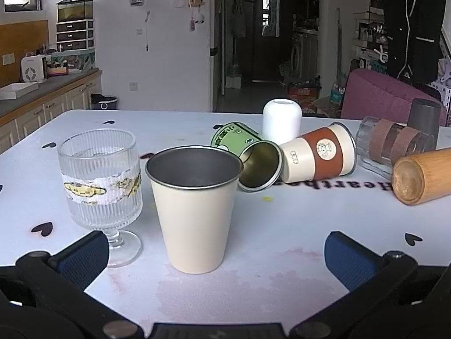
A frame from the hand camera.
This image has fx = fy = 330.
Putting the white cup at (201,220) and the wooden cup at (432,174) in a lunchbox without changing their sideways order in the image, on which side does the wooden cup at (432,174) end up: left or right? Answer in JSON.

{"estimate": "right"}

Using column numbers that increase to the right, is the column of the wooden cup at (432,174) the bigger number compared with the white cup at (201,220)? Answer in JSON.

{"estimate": "yes"}

